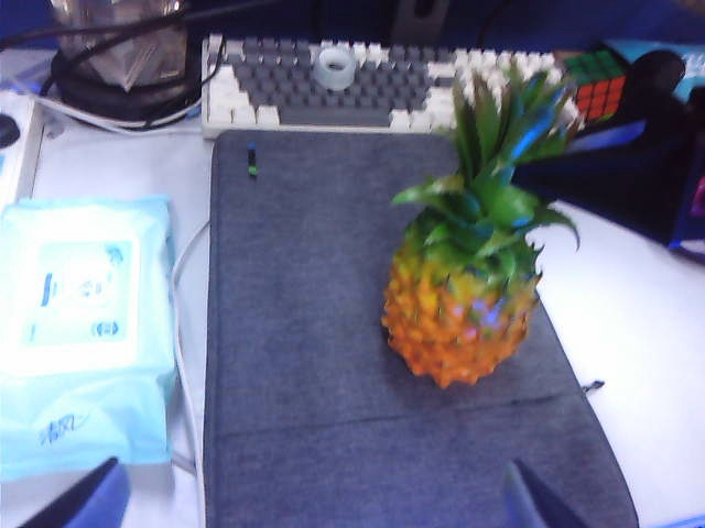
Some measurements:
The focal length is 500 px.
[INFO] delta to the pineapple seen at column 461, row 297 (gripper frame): Right 2.7in / down 3.4in / forward 7.6in.
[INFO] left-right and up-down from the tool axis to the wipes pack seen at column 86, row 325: Left 6.6in / down 4.3in.
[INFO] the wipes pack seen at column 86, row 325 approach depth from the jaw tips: 7.6in.
